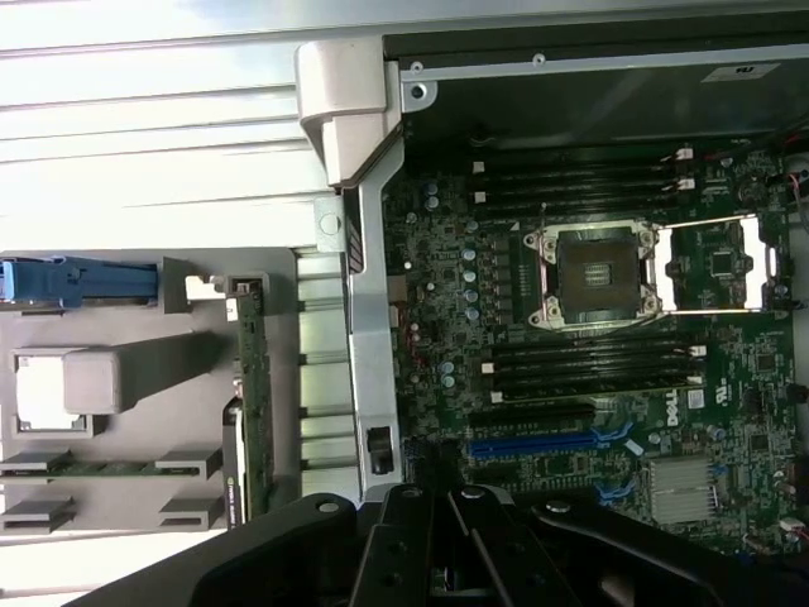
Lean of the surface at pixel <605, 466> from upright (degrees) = 88
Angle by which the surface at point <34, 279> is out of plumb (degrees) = 7
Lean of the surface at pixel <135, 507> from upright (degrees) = 89
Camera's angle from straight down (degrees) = 2
